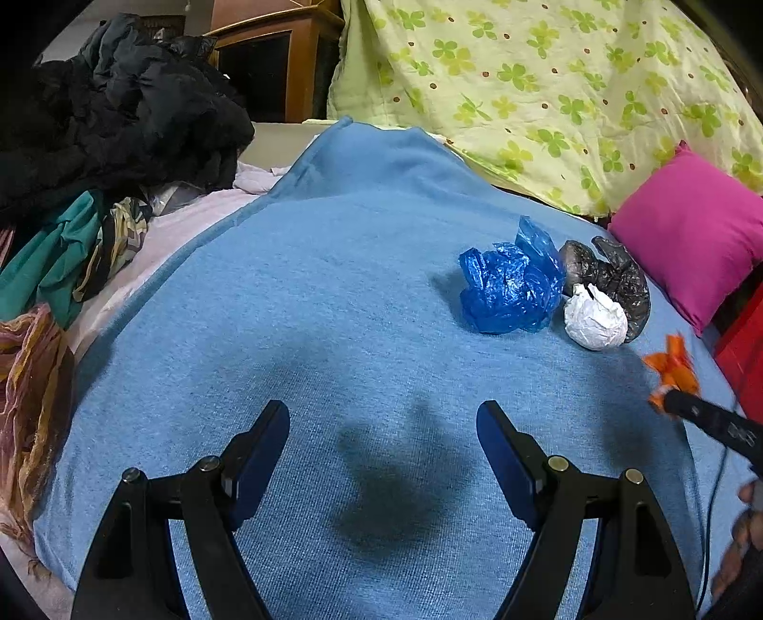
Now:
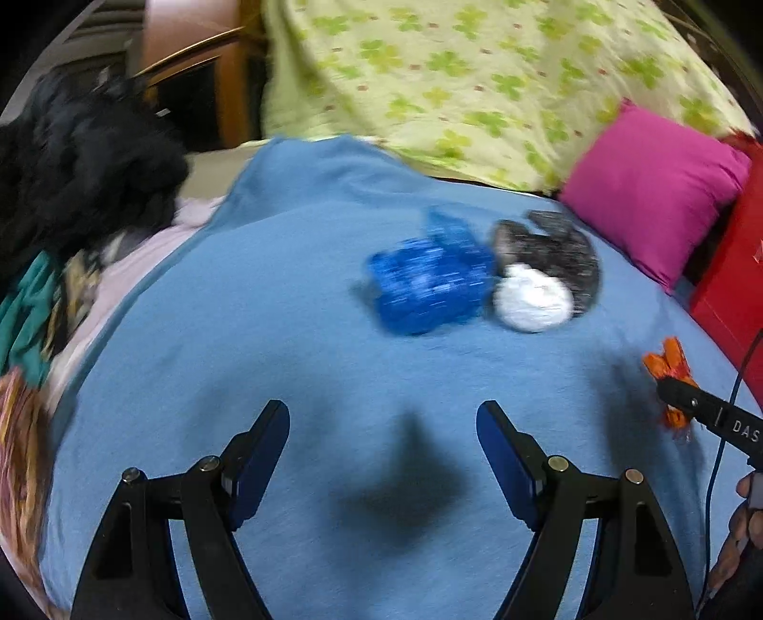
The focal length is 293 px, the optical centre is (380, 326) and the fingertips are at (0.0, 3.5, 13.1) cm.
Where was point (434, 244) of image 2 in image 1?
[521, 252]
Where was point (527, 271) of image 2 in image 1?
[594, 292]
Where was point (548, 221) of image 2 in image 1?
[609, 249]
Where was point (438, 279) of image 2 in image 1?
[522, 286]
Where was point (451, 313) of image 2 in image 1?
[529, 320]
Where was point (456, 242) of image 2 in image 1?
[538, 254]
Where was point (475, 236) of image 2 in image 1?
[554, 251]
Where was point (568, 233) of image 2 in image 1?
[627, 264]
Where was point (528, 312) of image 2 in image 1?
[593, 330]
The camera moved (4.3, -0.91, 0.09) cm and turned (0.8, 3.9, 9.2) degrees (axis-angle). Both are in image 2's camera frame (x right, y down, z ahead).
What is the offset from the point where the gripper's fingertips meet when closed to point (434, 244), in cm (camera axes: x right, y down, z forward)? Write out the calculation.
Match in image 1: (521, 252)
Lens distortion: too large to triangulate
Estimated depth ≈ 19.9 cm
Right of the camera ≈ 3.8 cm
Down from the camera ≈ -5.8 cm
From the fingertips = (right, down, depth) − fingertips = (3.8, -5.8, 19.9) − (0.0, 3.5, 13.1) = (3.8, -9.3, 6.8) cm
Would closing now pinch that exact spot? no
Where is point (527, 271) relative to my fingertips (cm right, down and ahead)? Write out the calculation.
Match in image 1: (594, 292)
Lens distortion: too large to triangulate
Estimated depth ≈ 19.9 cm
Right of the camera ≈ 11.1 cm
Down from the camera ≈ -4.2 cm
From the fingertips = (right, down, depth) − fingertips = (11.1, -4.2, 19.9) − (0.0, 3.5, 13.1) = (11.1, -7.7, 6.8) cm
Would closing now pinch that exact spot? no
